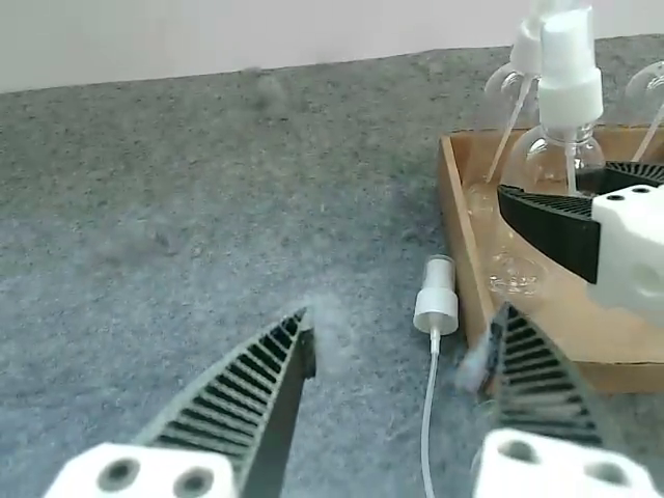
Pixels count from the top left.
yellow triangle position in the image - Not in the image
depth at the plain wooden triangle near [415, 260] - Not in frame
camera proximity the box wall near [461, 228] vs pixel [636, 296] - Pixel [636, 296]
